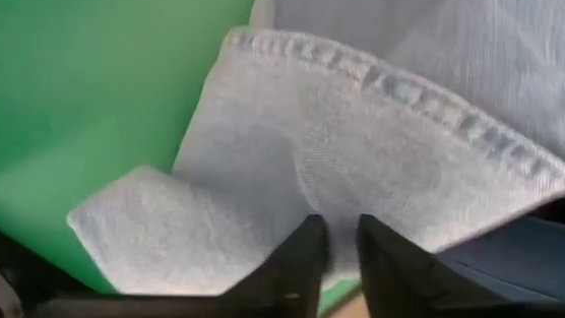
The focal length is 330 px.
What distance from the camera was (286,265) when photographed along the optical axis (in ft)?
0.222

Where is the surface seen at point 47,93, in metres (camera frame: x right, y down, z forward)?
(-0.174, -0.048, 0.253)

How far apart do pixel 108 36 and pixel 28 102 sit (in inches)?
3.07

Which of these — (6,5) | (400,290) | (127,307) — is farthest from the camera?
(6,5)

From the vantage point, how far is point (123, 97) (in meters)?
0.260

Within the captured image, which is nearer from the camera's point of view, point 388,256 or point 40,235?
point 388,256

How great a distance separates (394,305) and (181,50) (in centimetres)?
24.0

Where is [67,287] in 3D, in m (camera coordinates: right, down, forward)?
(-0.194, 0.116, 0.300)

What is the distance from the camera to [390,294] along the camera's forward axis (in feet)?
0.230

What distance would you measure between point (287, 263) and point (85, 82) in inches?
9.80

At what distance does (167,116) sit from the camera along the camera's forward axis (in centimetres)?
26.9

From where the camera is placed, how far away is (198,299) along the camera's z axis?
0.035 meters

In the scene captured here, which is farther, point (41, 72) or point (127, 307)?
point (41, 72)

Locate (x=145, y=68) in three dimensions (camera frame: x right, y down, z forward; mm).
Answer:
(-103, -68, 256)

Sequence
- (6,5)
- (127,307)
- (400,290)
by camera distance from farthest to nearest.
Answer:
(6,5) > (400,290) > (127,307)

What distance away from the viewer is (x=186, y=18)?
248mm

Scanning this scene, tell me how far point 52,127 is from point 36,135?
14 mm

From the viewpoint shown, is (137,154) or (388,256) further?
(137,154)

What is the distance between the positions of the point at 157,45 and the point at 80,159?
0.111 metres

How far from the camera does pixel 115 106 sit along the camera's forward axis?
0.857 ft

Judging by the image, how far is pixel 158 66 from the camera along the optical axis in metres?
0.256

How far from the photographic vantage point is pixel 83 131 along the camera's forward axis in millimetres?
264

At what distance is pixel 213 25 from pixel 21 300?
275mm
